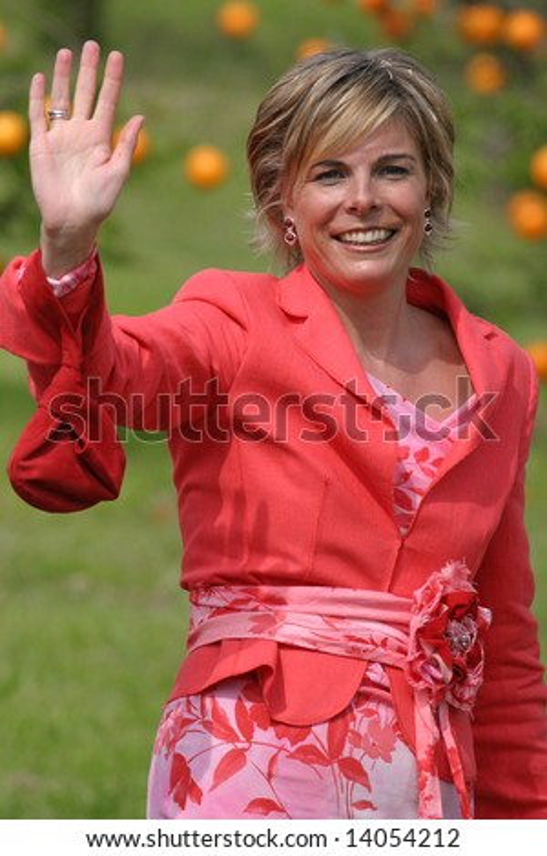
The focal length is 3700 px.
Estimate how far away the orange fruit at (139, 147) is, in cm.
1701.6
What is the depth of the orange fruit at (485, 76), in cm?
2053.9
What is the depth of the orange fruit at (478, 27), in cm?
2096.9
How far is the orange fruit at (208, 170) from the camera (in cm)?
1812.5
